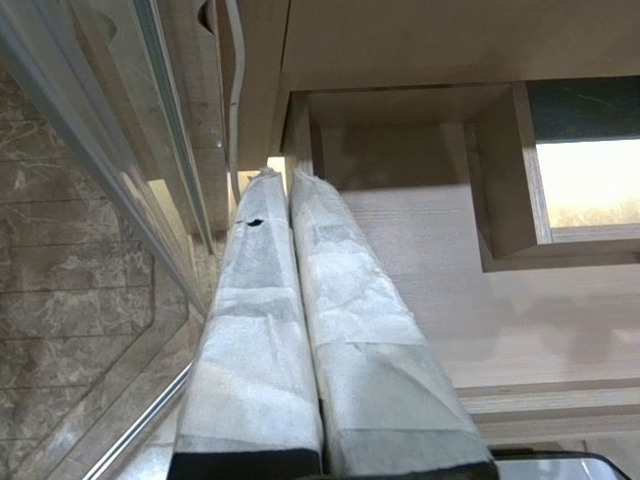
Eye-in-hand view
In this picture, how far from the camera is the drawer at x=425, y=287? 0.794 metres
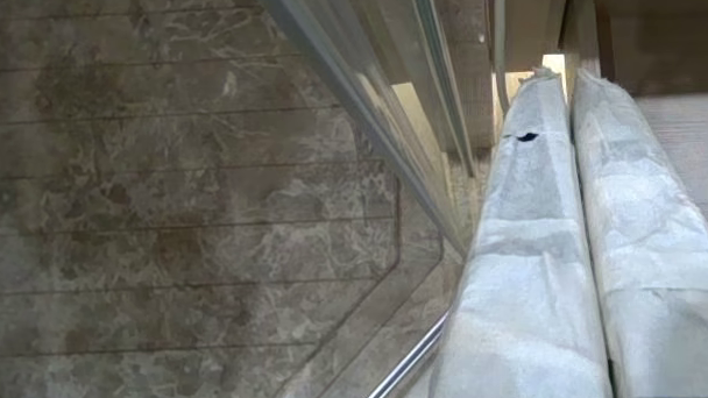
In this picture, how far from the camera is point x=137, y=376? 1.007 metres
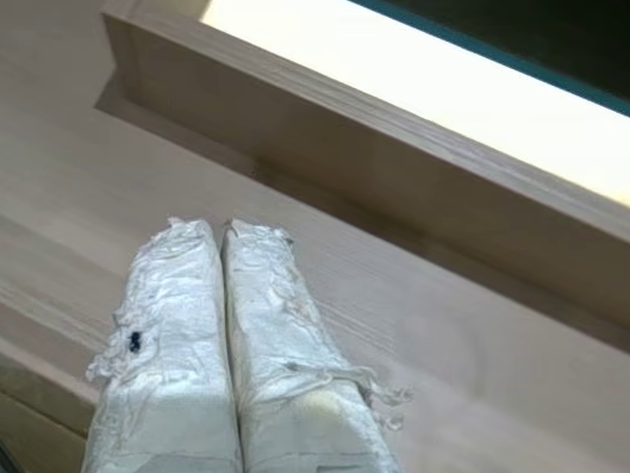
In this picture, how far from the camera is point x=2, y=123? 0.523 metres
